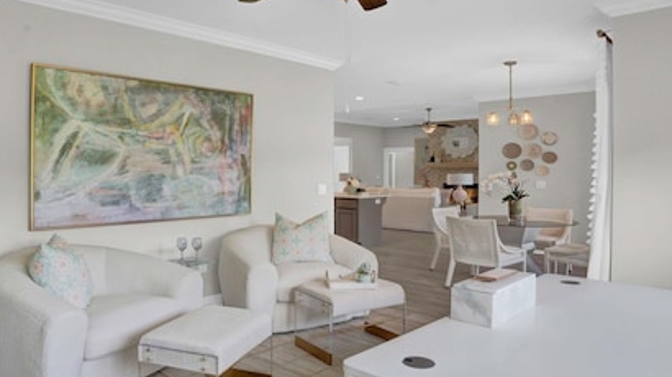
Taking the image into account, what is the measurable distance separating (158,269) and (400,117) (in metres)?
9.38

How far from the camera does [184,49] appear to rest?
13.4 feet

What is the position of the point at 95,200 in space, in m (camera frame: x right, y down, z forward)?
(-1.83, 0.09, 3.51)

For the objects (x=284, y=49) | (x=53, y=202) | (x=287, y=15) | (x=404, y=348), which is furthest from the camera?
(x=284, y=49)

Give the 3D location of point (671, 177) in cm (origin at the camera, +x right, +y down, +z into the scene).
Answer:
(234, -8, 373)

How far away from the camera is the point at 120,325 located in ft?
8.74

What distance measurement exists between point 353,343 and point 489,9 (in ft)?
9.17

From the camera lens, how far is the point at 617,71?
389 centimetres

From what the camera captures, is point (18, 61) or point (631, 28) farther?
point (631, 28)

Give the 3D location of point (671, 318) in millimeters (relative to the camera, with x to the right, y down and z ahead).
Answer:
(1178, 462, 1880)

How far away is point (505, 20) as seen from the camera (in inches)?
167

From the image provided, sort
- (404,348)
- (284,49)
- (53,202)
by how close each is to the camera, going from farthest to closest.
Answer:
(284,49) > (53,202) > (404,348)

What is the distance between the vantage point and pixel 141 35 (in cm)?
380

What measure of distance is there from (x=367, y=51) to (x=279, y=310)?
2.90 metres

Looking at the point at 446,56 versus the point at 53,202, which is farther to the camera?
the point at 446,56

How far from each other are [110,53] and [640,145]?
404cm

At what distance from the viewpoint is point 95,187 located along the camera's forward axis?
11.5 feet

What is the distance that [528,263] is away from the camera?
6.76 m

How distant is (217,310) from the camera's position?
2895mm

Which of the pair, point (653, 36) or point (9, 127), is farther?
point (653, 36)

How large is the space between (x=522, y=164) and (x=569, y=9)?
4.92m

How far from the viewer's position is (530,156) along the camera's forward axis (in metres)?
8.53

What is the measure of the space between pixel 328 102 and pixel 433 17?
1.73m
